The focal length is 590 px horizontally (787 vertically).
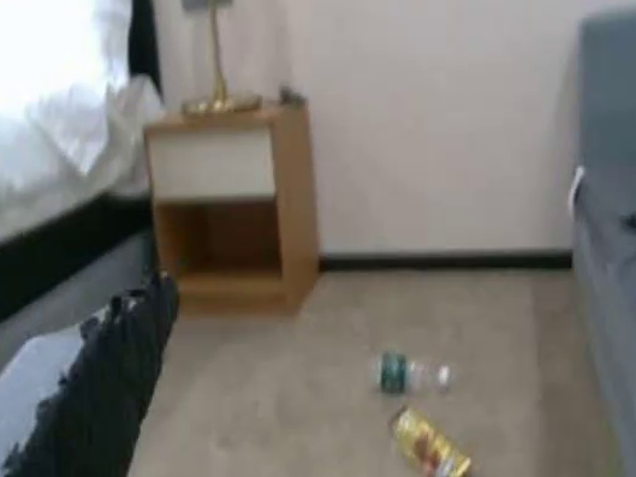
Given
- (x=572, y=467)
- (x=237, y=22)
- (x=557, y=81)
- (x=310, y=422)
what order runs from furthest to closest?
(x=237, y=22), (x=557, y=81), (x=310, y=422), (x=572, y=467)

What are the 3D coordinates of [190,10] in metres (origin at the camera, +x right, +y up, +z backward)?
(-0.404, 0.548, -1.965)

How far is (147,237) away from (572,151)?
4.247 ft

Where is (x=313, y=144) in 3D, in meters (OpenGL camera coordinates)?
(-0.011, 0.225, -1.927)

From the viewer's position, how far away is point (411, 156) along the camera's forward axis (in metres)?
1.837

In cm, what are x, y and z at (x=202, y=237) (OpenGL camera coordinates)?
(-36.9, -0.1, -194.0)

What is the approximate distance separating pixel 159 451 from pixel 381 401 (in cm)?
47.1

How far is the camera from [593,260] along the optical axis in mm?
1133

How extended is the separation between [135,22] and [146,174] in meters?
0.432

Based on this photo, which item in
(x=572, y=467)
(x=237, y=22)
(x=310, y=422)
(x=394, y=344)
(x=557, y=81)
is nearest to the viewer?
(x=572, y=467)

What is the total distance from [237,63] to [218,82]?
223 millimetres

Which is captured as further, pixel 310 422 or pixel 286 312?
pixel 286 312

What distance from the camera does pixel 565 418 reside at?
1119mm

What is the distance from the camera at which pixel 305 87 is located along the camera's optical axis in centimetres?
190.2

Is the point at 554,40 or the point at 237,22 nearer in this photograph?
the point at 554,40

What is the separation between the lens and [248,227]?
6.317 feet

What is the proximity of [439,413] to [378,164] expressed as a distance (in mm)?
816

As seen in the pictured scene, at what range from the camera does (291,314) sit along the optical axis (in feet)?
5.617

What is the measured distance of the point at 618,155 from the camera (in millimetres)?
1510

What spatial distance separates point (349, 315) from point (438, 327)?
0.886ft

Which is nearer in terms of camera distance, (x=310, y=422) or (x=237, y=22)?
(x=310, y=422)

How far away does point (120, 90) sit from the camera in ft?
5.781

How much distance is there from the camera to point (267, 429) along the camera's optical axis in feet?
4.018
